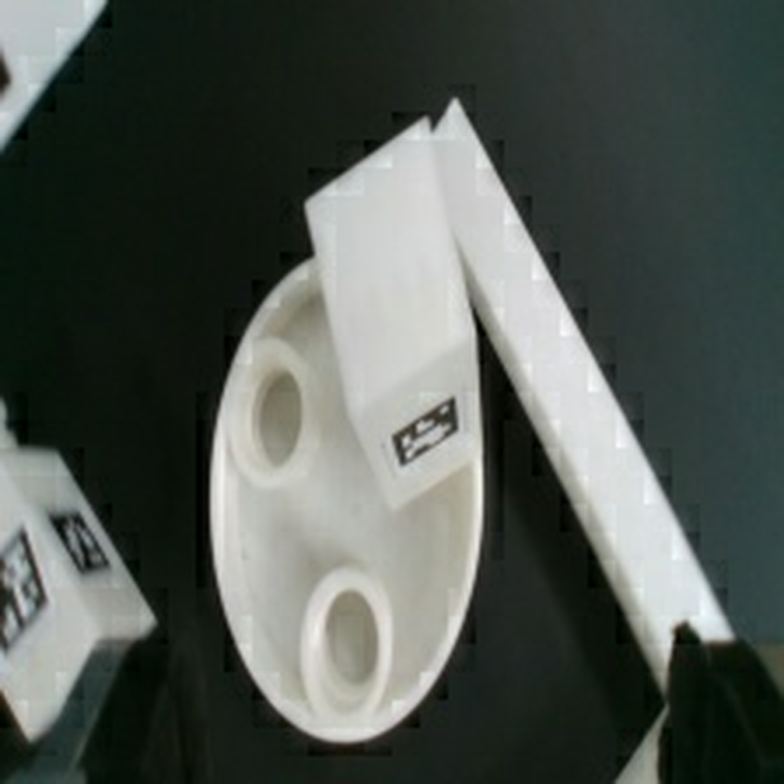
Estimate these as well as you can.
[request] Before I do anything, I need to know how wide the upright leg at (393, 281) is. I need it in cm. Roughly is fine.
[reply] approx. 4 cm
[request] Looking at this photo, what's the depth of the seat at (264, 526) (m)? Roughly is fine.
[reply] approx. 0.22 m
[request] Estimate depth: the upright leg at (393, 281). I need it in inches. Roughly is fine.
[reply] approx. 6 in
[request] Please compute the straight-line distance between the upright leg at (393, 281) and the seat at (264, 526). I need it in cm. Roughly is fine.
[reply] approx. 11 cm
